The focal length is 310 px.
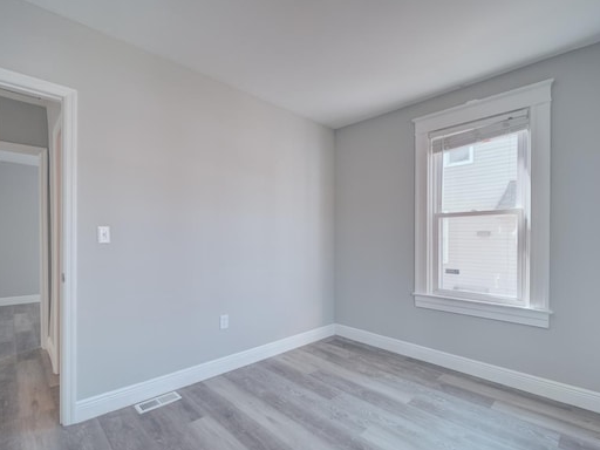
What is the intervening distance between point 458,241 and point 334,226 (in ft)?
4.93

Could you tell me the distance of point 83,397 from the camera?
197 centimetres

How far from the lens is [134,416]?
2028 millimetres

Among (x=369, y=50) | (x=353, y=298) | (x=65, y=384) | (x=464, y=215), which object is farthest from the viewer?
(x=353, y=298)

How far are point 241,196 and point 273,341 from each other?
1572mm

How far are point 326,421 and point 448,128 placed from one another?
2745mm

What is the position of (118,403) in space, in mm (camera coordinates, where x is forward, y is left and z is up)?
(2114, 1311, -1296)

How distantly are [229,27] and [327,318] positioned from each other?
3169 mm

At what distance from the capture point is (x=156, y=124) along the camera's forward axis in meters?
2.41

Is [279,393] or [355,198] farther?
[355,198]

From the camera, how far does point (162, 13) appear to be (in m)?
1.98

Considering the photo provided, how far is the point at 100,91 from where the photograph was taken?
215 cm

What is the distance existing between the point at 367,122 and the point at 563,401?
313 cm

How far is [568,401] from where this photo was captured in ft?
7.36

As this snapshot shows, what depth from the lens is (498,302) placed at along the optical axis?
262cm

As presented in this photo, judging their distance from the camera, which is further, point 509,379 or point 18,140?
point 18,140

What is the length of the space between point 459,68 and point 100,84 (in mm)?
2752

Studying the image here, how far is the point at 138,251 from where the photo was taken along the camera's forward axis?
2.28m

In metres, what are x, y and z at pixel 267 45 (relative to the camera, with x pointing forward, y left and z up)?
(2.29, 0.24, 1.30)

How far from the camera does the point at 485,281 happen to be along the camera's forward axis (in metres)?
2.75

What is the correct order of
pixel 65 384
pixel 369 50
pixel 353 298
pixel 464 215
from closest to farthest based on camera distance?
pixel 65 384, pixel 369 50, pixel 464 215, pixel 353 298

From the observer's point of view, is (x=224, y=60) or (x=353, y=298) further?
(x=353, y=298)

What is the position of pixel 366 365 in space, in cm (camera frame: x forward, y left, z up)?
(296, -65, -139)
